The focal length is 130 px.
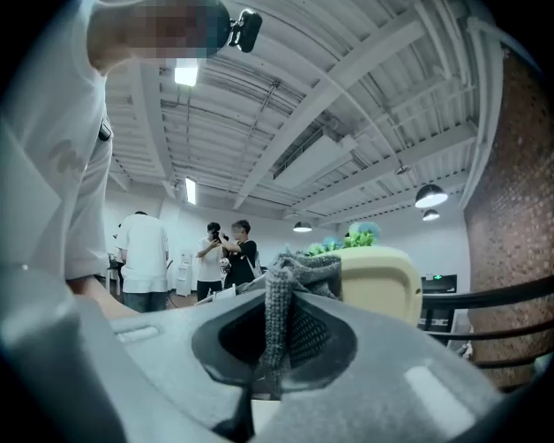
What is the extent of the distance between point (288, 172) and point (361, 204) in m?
3.484

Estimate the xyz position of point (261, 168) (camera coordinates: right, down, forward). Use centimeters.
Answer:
(-28.2, -97.4, 232.9)

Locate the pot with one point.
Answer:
[379,282]

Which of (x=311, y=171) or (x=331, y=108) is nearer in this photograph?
(x=331, y=108)

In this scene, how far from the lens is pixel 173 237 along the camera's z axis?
10.391 ft

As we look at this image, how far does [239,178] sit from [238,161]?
2.182 feet

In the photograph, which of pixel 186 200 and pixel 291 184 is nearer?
pixel 291 184

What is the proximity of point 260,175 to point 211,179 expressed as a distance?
5.128 feet

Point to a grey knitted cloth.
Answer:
(287,291)

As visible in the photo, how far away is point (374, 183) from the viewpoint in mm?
2986

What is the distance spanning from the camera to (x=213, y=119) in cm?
157.8

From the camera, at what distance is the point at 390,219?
15.331 feet

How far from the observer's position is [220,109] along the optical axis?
1439mm

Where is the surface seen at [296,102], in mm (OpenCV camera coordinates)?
(244, -1497, 1347)

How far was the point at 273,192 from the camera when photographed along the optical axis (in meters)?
3.865

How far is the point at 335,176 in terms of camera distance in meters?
2.894

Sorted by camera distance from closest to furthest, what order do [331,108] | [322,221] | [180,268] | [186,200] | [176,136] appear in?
[331,108]
[176,136]
[180,268]
[186,200]
[322,221]

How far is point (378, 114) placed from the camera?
3.803 ft

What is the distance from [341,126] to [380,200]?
11.069 feet
